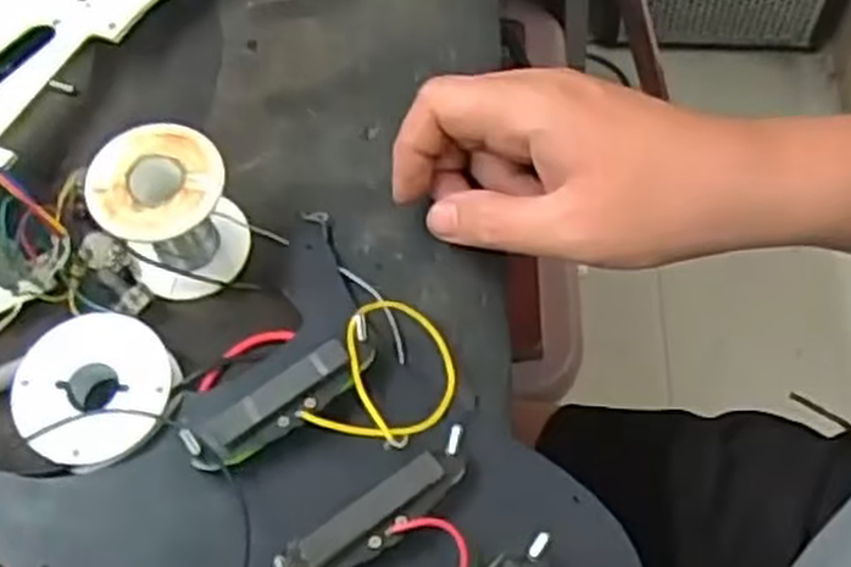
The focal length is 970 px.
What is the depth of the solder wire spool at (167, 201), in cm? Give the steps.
Edges: (119, 133), (223, 289)
True size ≈ 7.8 cm
Apparent size = √((223 − 119)² + (289 − 133)²) = 187 px
Depth = focal length × true size ÷ apparent size = 970 × 7.8 ÷ 187 = 40.5 cm
